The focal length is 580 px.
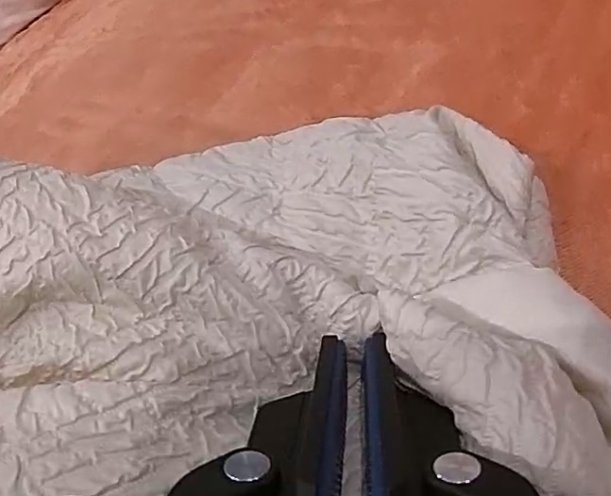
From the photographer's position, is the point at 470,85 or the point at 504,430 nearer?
the point at 504,430

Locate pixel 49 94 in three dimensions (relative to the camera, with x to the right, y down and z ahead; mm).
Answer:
(-238, -136, 489)

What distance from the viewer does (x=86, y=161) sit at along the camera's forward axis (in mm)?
348

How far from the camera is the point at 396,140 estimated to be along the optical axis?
0.153m

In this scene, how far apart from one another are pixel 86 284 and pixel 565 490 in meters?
0.108

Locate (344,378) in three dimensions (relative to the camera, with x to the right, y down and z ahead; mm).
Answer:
(7, 24, 108)

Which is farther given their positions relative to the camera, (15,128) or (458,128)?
(15,128)

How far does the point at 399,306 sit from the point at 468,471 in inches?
1.90

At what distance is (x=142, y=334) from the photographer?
12.2 centimetres

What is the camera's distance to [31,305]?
0.128 m

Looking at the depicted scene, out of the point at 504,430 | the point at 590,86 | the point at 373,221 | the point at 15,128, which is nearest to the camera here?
the point at 504,430

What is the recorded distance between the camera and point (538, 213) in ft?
0.446

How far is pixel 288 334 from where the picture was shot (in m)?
0.126

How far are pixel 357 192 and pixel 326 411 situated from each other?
6.9 centimetres

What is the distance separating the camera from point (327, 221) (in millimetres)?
147

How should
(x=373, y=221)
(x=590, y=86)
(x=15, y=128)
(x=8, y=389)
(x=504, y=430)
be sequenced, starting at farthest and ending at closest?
(x=15, y=128) > (x=590, y=86) > (x=373, y=221) > (x=8, y=389) > (x=504, y=430)

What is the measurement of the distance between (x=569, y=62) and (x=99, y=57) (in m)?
0.410

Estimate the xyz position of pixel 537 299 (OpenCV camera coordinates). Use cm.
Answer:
(4.7, 1.1, 11.3)

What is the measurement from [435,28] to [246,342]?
17.8 centimetres

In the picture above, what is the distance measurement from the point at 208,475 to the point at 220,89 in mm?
259

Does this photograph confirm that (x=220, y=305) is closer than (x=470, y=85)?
Yes

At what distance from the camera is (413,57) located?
0.234 metres

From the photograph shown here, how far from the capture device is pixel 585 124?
166 millimetres
